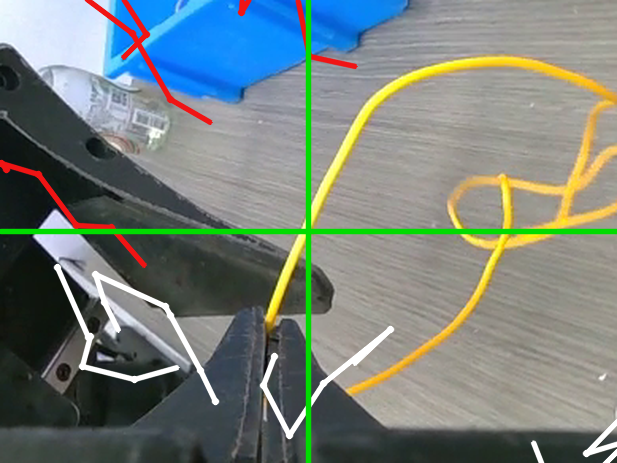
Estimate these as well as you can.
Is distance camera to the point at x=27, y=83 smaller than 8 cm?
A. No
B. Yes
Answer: A
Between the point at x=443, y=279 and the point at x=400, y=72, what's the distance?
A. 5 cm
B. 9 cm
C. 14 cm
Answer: C
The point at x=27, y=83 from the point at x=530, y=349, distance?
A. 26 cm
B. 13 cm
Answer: A
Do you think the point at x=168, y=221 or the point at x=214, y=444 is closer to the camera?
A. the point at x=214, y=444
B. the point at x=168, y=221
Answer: A
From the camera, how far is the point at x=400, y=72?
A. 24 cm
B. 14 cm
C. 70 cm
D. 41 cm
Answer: D
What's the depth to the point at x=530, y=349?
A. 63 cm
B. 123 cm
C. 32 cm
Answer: C
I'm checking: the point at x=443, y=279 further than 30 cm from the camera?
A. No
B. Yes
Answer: B
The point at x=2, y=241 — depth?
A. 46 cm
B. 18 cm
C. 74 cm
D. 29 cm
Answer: B
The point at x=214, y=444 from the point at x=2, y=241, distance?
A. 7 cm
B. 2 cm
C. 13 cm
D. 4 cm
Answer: C
